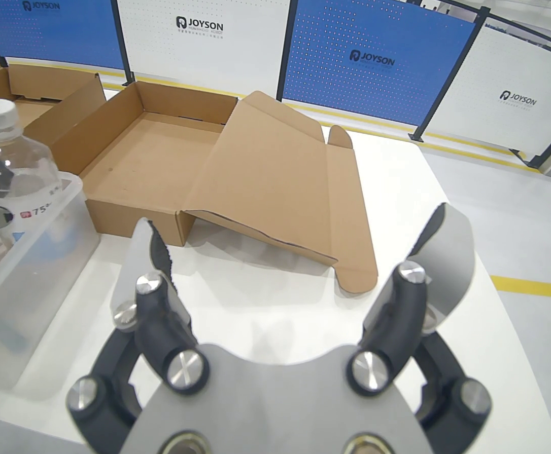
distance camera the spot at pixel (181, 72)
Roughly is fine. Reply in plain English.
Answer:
Relative to the camera, the spot at pixel (181, 72) sits at a depth of 7 feet.
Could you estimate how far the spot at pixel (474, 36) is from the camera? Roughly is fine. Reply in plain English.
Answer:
The estimated depth of the spot at pixel (474, 36) from the camera is 5 feet.
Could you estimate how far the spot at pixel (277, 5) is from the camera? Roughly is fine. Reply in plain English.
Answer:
The spot at pixel (277, 5) sits 6 feet from the camera.
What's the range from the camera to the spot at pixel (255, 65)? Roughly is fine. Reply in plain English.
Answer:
The spot at pixel (255, 65) sits 7 feet from the camera.
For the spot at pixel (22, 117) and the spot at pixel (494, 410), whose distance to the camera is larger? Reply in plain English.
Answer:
Depth comparison of the spot at pixel (22, 117) and the spot at pixel (494, 410): the farther is the spot at pixel (22, 117).
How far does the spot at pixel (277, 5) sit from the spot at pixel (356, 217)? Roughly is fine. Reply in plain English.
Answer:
As the crow flies, the spot at pixel (356, 217) to the spot at pixel (277, 5) is 7 feet.
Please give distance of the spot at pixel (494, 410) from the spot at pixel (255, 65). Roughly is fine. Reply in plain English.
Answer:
In the real scene, the spot at pixel (494, 410) and the spot at pixel (255, 65) are separated by 8 feet, point to point.
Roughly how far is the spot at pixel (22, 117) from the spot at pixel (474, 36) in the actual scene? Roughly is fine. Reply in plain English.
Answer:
In the real scene, the spot at pixel (22, 117) and the spot at pixel (474, 36) are separated by 9 feet, point to point.
